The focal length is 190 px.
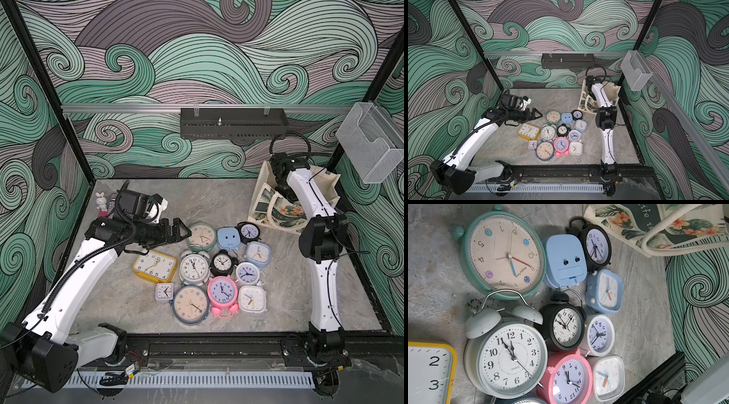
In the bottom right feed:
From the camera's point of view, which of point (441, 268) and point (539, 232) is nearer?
point (441, 268)

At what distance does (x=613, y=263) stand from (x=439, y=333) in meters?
0.400

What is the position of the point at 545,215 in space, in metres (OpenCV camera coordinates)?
(-0.043, -0.164, 0.386)

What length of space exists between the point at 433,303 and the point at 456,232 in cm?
9.5

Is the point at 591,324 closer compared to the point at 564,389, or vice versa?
the point at 564,389

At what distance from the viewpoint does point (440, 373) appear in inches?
9.43

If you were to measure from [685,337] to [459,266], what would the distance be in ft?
2.562

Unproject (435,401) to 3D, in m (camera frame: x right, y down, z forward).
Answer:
(-0.161, 0.111, 0.233)

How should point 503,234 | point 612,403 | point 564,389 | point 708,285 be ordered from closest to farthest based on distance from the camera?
point 503,234
point 564,389
point 612,403
point 708,285

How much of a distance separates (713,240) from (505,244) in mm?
435

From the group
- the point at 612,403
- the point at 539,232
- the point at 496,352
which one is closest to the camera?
the point at 496,352

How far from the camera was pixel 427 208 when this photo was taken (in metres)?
0.274

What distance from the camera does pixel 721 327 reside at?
628mm

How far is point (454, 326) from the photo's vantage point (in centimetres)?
27.8

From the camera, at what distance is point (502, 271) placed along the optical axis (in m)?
0.296

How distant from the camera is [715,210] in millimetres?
320

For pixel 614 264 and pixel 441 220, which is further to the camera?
pixel 614 264

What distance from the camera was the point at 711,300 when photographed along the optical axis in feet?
2.103

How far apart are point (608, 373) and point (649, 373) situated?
0.233 m

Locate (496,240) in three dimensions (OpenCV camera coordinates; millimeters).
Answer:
(-106, -89, 294)

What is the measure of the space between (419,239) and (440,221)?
0.037 meters

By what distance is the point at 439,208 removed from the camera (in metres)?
0.283

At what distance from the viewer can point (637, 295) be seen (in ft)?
1.823
